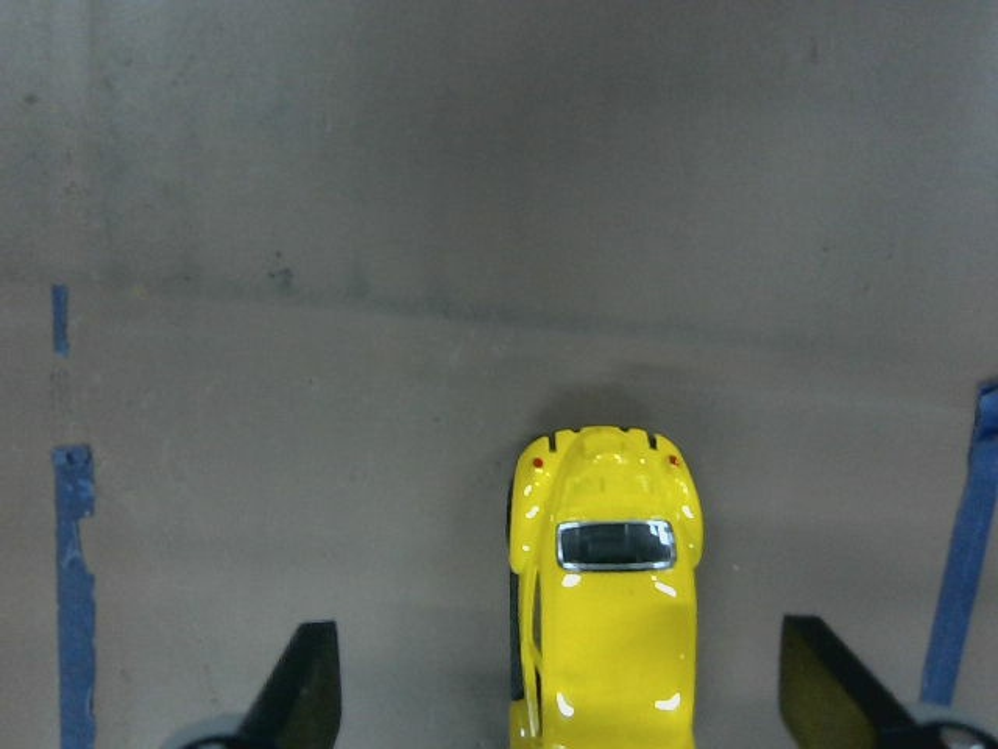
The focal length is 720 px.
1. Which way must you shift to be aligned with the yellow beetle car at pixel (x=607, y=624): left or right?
Right
